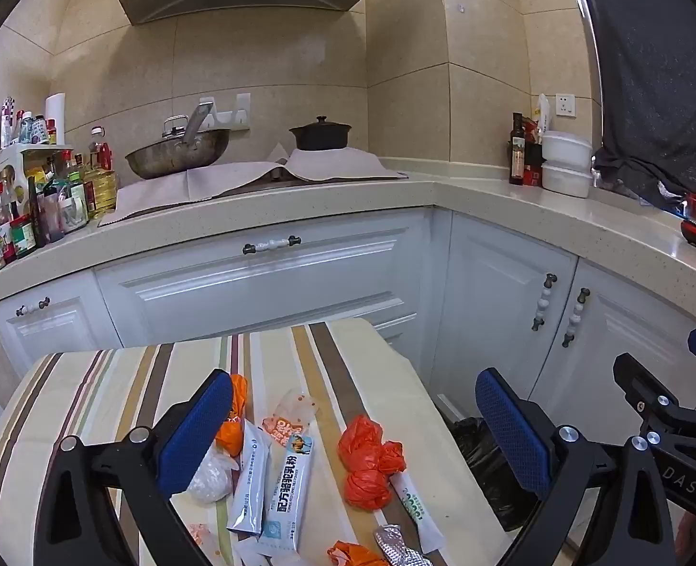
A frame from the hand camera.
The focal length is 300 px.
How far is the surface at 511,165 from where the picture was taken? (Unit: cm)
77.1 cm

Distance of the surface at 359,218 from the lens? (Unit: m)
0.646 m

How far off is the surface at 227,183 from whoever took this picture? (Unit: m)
0.554 m

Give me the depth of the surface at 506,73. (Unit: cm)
72.9 cm

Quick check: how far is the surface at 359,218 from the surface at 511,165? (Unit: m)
0.548 m

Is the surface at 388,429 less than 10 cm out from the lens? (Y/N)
N

